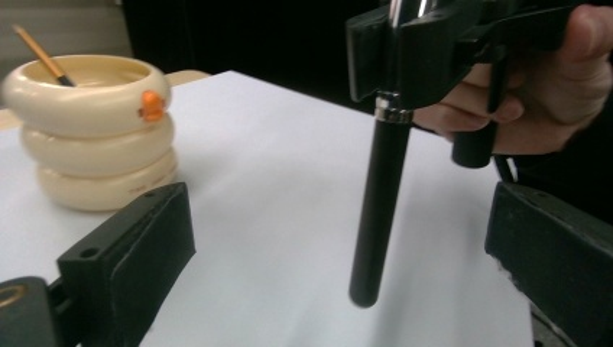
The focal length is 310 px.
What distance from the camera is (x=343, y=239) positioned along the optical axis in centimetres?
26.2

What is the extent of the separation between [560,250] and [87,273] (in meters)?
0.10

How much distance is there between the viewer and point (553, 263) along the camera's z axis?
0.230ft

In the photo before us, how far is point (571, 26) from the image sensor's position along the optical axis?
117mm

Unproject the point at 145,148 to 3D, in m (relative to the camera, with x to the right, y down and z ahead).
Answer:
(-0.122, -0.020, 0.236)

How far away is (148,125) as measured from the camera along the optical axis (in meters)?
0.23

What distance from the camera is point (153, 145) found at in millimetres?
242

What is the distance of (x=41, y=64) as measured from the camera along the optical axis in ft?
0.74

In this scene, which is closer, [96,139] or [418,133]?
[96,139]

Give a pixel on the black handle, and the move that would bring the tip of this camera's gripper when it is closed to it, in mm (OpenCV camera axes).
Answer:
(379,195), offset (16, 0, -4)

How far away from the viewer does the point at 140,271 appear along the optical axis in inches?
2.62

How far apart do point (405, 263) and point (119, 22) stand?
177.9 cm

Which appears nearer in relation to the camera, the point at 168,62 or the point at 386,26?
the point at 386,26

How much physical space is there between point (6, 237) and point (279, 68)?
3.236 feet

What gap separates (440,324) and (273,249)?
0.416ft

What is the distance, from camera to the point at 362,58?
9.8cm

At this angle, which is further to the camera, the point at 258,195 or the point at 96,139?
the point at 258,195

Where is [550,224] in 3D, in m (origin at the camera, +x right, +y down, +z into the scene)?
(0.056, 0.012, 0.071)
